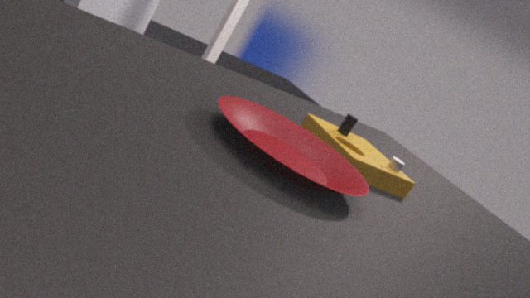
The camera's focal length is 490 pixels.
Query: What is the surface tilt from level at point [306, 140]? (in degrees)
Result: 29
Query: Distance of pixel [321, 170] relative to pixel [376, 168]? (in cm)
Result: 11
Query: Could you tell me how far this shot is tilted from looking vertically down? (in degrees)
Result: 74
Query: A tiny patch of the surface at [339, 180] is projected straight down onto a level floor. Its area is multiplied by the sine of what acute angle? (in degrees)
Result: 65
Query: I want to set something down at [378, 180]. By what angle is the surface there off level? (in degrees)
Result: 90
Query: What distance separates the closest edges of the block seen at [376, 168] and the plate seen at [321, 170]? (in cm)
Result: 2
